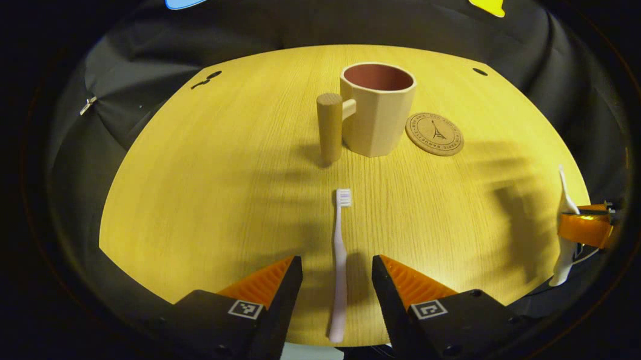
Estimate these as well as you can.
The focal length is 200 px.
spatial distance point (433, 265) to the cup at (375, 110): 18 cm
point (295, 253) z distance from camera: 18 cm
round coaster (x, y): (434, 133)
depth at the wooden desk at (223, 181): 23 cm
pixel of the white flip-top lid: Not in view
